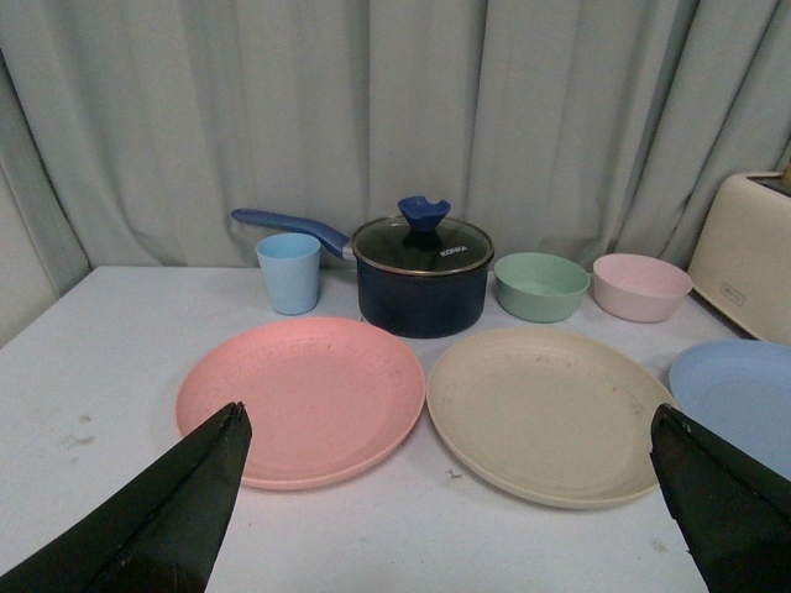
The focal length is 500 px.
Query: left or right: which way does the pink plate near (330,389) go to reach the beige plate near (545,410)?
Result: Right.
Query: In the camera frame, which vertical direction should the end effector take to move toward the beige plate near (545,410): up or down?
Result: Down.
